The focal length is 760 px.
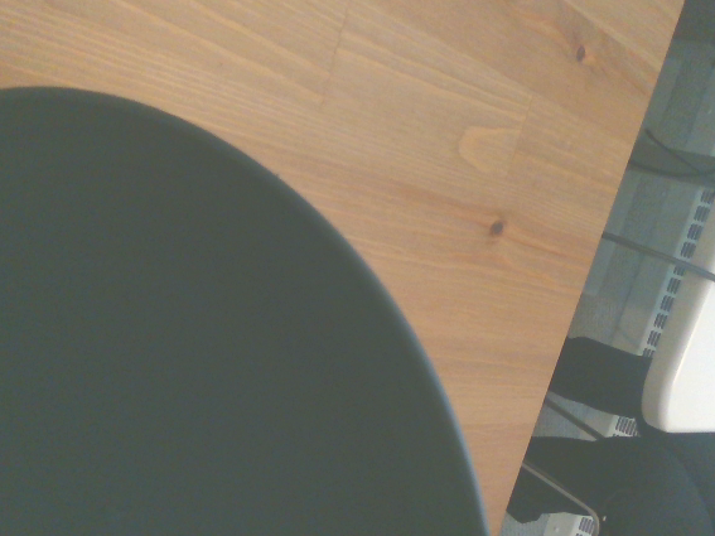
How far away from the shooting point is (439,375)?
0.417 m

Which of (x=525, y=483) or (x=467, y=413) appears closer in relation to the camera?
(x=467, y=413)

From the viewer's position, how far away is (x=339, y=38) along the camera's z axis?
1.006ft

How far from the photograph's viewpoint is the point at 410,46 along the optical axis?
0.333 meters

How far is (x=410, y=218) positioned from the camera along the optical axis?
36.4cm

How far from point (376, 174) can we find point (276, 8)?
0.087 meters

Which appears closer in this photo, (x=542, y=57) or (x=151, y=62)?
(x=151, y=62)

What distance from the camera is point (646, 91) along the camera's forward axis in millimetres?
471

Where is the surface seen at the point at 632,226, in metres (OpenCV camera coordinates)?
(0.707, -0.107, 1.965)

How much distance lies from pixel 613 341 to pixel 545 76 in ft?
5.847

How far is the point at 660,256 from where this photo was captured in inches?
22.67

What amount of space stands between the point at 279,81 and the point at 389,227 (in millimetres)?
93

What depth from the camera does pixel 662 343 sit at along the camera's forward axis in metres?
0.590

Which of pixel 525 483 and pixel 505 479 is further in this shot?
pixel 525 483

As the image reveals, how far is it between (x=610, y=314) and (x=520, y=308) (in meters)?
1.698

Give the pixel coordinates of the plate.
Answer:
[182,355]

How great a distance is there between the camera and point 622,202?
190.5 centimetres

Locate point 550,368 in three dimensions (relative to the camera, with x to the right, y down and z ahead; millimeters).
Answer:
(125, 65, 493)
